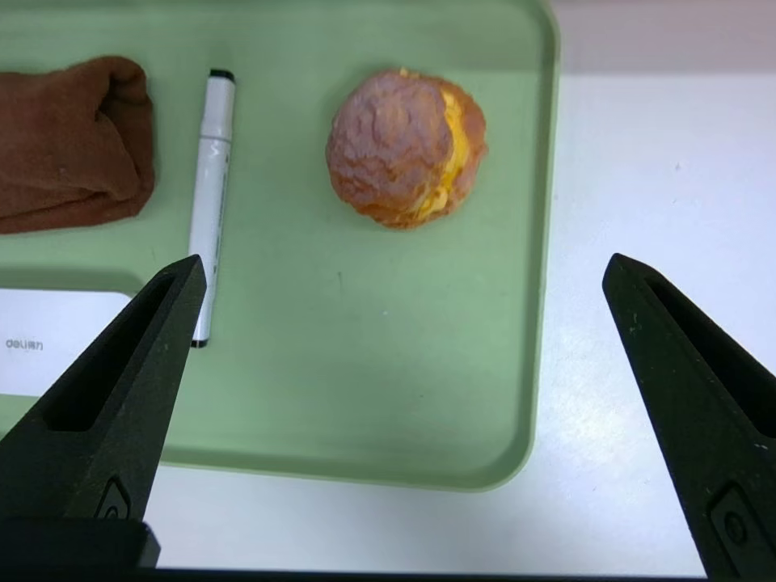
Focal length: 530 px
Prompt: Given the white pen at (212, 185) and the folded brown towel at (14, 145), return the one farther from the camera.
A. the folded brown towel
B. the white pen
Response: B.

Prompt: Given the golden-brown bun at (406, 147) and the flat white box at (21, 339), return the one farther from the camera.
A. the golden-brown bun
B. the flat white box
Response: B.

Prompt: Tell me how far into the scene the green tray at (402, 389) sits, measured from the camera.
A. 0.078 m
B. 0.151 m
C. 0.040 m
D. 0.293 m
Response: D.

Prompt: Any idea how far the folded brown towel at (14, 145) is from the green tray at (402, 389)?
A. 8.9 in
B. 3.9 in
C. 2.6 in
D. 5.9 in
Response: A.

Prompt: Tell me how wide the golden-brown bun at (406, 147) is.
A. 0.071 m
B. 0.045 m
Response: A.

